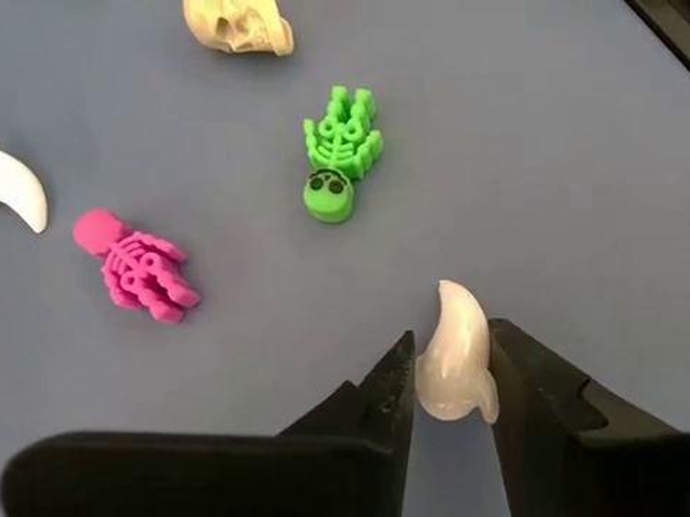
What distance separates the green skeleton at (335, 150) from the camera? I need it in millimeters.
114 millimeters from the camera.
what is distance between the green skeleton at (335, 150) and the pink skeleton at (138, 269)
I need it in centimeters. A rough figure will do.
My estimate is 6 centimeters.
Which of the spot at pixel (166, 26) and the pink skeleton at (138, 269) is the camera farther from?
The spot at pixel (166, 26), by depth.
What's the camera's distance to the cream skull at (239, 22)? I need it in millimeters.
Depth: 125 millimeters.
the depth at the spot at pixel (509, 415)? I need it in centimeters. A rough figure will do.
I'd estimate 8 centimeters.
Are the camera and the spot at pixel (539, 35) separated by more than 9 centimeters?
Yes
